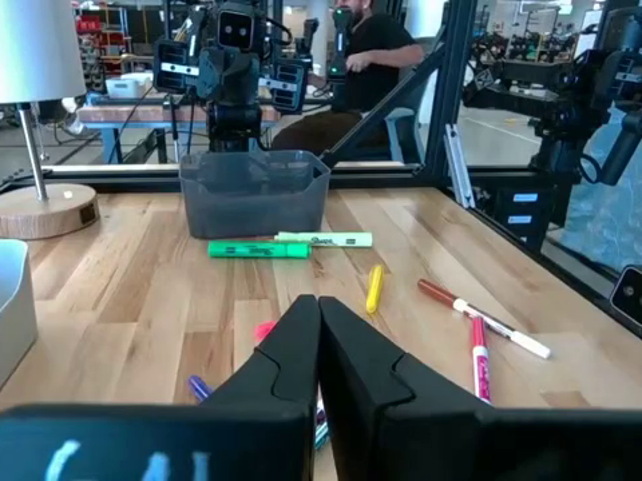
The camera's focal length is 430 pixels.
relative depth the surface at <46, 202> wrt the surface at <284, 274>: 0.076 metres.
the surface at <155, 229> vs the surface at <535, 345> nearer: The surface at <535, 345>.
less depth (the surface at <246, 72> vs the surface at <96, 171>): The surface at <246, 72>.
the surface at <60, 393> z distance from camera: 0.298 metres.
the surface at <46, 202>–the surface at <60, 393> distance: 0.355 metres.
Distance (the surface at <155, 229>, the surface at <284, 274>): 0.213 metres.
